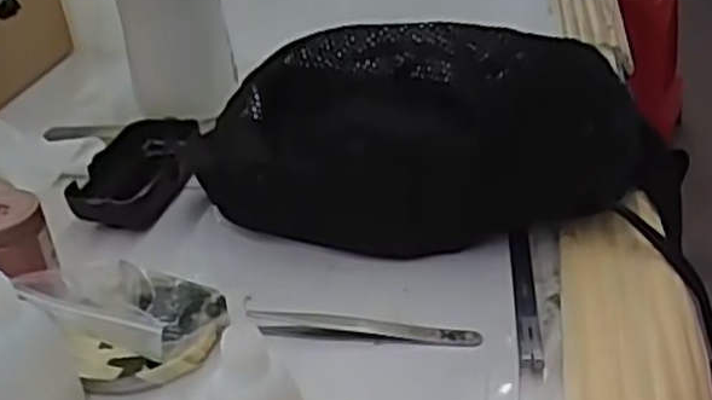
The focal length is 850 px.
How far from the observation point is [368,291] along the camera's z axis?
0.452 m

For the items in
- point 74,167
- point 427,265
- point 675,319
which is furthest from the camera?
point 74,167

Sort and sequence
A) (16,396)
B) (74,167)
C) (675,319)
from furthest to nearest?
(74,167) > (675,319) > (16,396)

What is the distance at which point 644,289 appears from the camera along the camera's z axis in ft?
1.398

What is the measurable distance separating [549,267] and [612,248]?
0.038 meters

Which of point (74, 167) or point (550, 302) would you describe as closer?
point (550, 302)

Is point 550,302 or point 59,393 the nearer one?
point 59,393

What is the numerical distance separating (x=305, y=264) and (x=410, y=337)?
0.096 m

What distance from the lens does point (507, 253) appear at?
457 mm

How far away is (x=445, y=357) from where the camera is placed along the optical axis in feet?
1.311

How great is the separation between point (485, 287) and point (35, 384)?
21.7cm

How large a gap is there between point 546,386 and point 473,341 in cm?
4.7

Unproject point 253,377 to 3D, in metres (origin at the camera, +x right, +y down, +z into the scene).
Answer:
(-0.036, 0.064, 0.301)

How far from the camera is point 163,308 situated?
38.0cm

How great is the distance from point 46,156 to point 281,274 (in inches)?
8.41

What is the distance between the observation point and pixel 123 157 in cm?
57.7

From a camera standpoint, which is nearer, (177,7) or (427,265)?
(427,265)

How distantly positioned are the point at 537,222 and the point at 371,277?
99 millimetres

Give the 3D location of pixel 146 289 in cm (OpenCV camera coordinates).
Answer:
(-10.3, 4.5, 42.4)

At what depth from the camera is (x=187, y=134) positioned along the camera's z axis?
592mm

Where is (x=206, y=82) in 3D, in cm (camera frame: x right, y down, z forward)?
(-11.1, -8.6, 65.1)

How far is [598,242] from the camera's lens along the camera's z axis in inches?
18.28

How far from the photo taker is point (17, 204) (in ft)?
1.383
